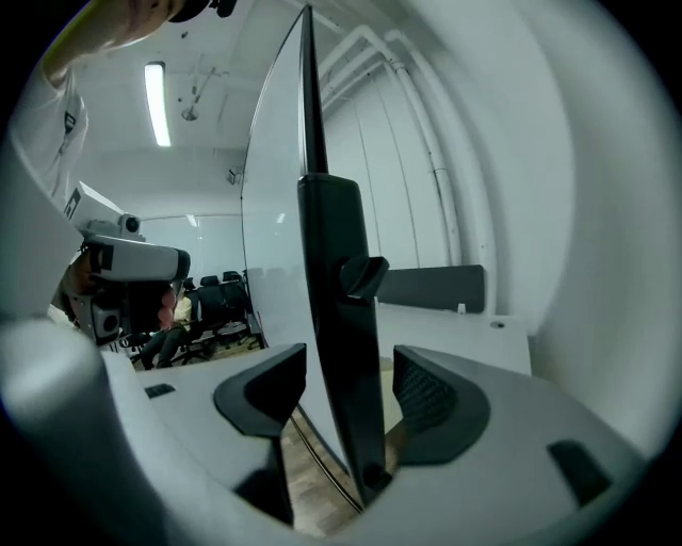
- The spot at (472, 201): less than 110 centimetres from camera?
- yep
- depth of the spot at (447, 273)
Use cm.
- It's about 73.8 centimetres away.
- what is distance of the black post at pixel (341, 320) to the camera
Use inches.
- Depth: 3.2 inches.
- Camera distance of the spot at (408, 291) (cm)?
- The depth is 93.9 centimetres.
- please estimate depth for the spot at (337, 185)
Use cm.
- Close to 8.2 centimetres.
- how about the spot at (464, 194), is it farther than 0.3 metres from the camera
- yep
